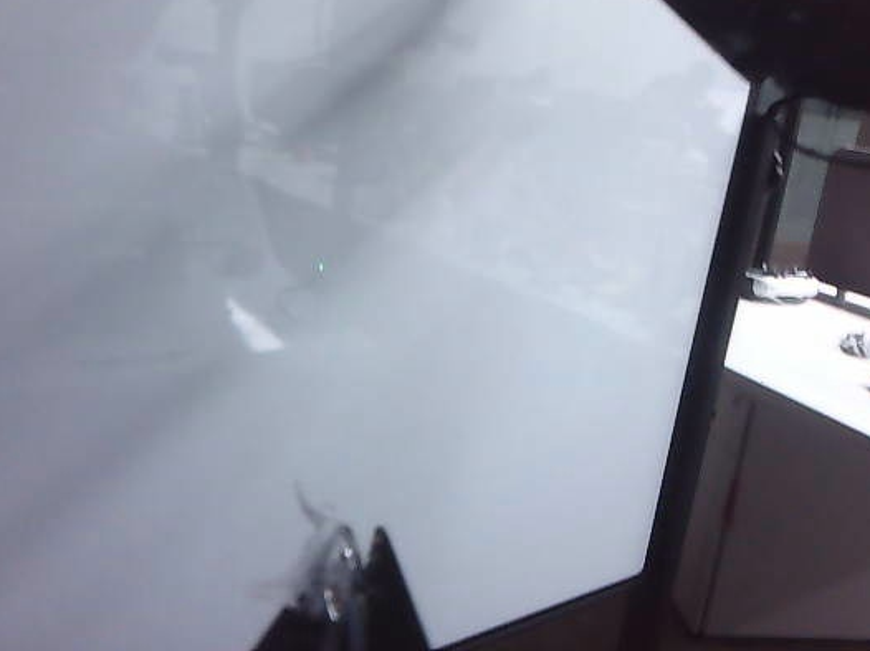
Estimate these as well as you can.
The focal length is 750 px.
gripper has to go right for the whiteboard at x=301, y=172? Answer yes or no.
no
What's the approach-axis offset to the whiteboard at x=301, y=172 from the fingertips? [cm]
35.0 cm
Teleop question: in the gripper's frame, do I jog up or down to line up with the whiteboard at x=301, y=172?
down
